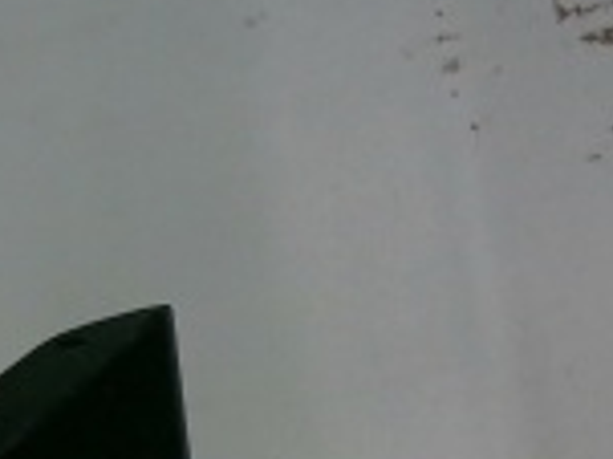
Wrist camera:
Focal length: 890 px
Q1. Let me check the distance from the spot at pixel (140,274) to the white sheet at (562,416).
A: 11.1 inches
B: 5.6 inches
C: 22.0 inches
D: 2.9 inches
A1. B

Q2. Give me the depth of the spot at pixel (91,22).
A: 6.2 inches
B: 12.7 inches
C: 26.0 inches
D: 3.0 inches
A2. B

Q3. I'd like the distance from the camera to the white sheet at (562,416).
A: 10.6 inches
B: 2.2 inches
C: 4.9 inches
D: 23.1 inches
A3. A

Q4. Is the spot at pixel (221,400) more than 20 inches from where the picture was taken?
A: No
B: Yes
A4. A

